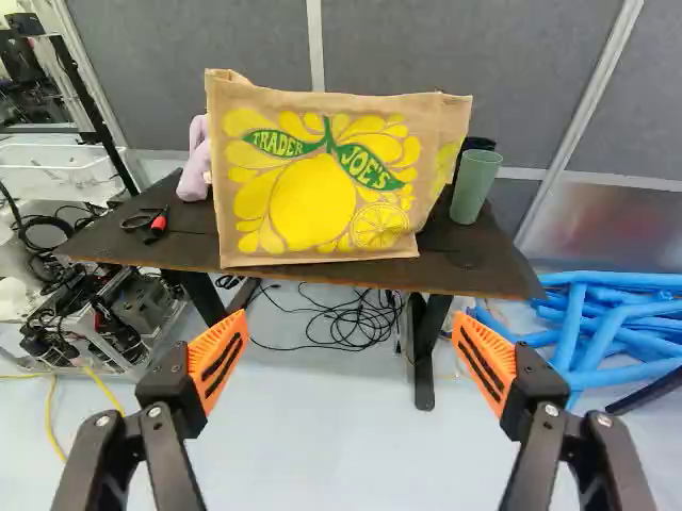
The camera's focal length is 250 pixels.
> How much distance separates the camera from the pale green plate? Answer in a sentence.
There isn't a pale green plate in this view.
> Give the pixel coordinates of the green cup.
(475, 185)
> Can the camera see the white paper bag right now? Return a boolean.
false
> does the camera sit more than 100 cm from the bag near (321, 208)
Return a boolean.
false
